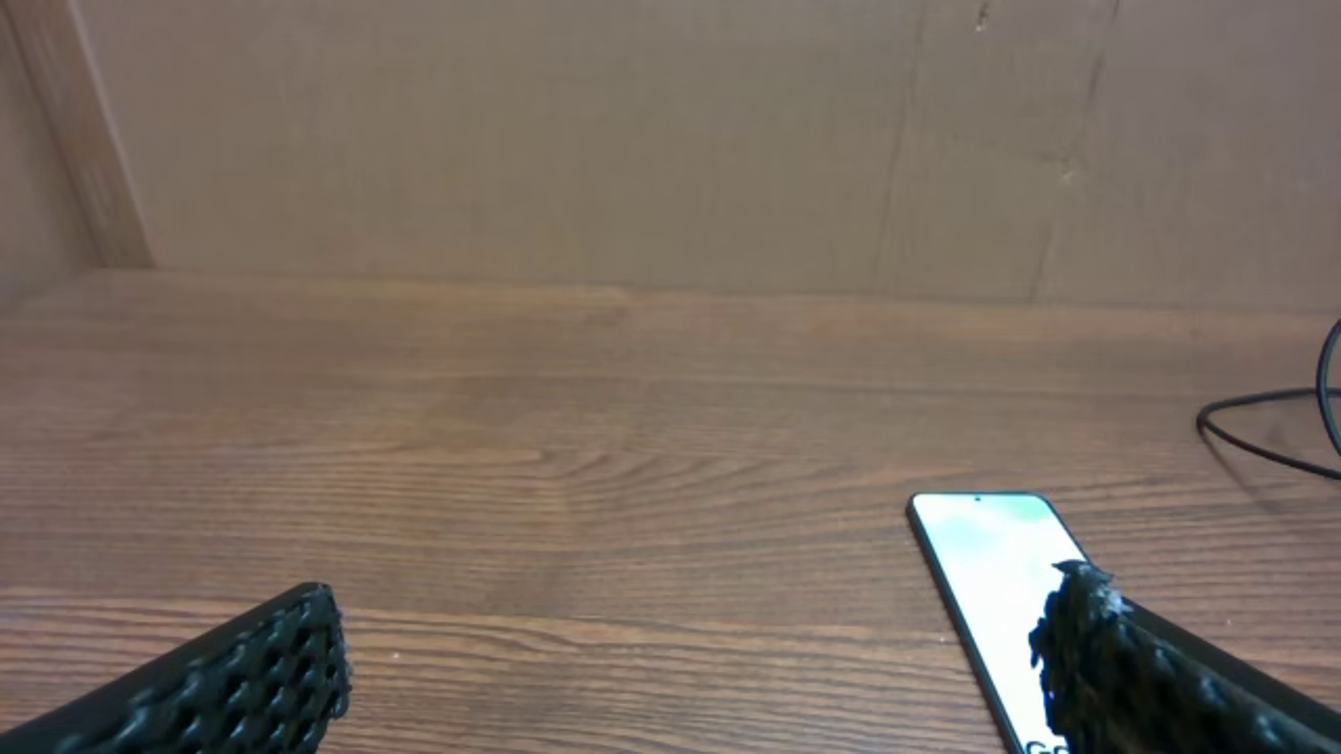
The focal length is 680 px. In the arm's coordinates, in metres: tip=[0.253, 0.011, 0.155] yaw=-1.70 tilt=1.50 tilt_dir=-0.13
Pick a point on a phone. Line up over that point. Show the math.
Phone: at (994, 535)
Spot straight below the gripper: below the picture
Offset right in the picture ~ 0.170 m
Offset up in the picture ~ 0.190 m
Picture right, in the arm's axes = (cos(yaw), sin(yaw)) = (cos(-1.70), sin(-1.70)) = (-0.129, -0.992)
Picture up, in the arm's axes = (-sin(yaw), cos(yaw)) = (0.992, -0.129)
Move = offset right * picture right + offset up * picture up = 0.170 * (-0.129, -0.992) + 0.190 * (0.992, -0.129) = (0.167, -0.193) m
Goal = tip + move = (0.253, 0.011) + (0.167, -0.193) = (0.420, -0.182) m
Length of the move = sqrt(0.167**2 + (-0.193)**2) = 0.255 m
Lined up before moving (within 0.02 m)? 0.255 >= 0.02, so no
